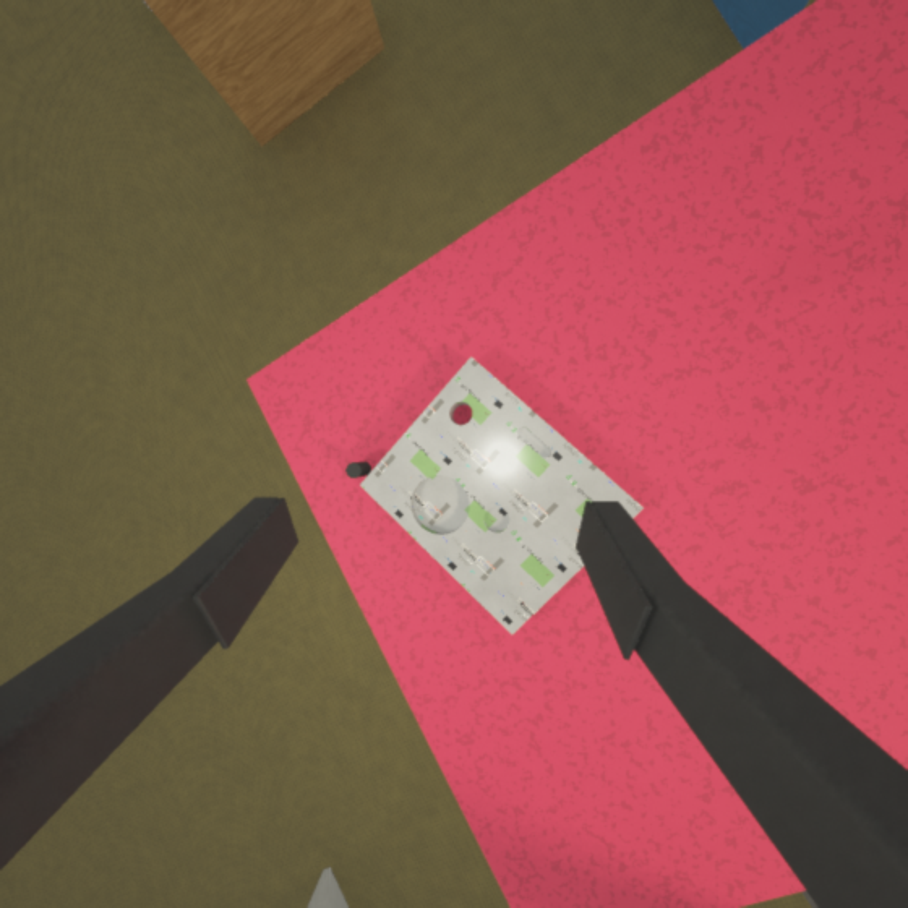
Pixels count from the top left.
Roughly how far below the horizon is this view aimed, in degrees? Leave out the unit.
81
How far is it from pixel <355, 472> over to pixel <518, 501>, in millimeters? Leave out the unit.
140
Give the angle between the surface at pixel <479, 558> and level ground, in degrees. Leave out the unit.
0
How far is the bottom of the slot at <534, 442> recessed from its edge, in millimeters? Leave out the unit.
4
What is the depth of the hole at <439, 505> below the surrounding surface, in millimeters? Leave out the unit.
8
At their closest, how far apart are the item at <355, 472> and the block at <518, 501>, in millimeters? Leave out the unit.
5
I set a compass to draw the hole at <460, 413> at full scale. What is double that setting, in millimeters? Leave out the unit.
20
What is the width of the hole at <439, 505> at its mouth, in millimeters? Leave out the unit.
50
